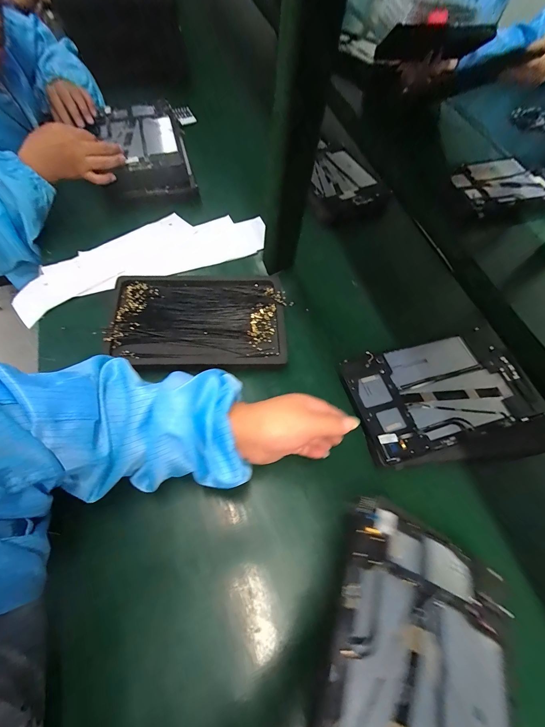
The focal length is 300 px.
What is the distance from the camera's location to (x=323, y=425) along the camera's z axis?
283 mm

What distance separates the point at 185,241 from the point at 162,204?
69mm

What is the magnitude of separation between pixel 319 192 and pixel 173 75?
816mm

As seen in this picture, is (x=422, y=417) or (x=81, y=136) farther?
(x=81, y=136)

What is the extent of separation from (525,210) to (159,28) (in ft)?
3.073

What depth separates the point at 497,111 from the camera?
94.0 centimetres

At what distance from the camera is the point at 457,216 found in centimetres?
66.3

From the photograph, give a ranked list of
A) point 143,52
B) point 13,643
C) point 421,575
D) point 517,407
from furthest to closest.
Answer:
point 143,52 → point 517,407 → point 421,575 → point 13,643

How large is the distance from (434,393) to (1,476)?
0.463 meters

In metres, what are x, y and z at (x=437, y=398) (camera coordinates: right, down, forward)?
(0.222, 0.053, 0.412)

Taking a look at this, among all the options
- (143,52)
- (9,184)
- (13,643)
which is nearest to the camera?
(13,643)

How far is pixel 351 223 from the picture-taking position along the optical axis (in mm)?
637

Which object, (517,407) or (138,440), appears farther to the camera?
(517,407)

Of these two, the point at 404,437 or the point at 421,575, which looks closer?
the point at 421,575

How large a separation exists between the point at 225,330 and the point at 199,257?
0.246 meters

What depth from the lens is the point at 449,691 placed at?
20.6 centimetres

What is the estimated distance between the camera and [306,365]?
42.5cm

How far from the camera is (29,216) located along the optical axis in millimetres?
482

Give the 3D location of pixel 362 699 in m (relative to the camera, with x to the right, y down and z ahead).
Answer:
(0.063, 0.242, 0.188)

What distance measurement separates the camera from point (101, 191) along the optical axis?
0.532m

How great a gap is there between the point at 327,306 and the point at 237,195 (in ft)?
0.859

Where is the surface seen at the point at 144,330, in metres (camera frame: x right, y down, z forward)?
(-0.185, -0.043, 0.419)

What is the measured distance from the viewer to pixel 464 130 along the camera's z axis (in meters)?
0.945
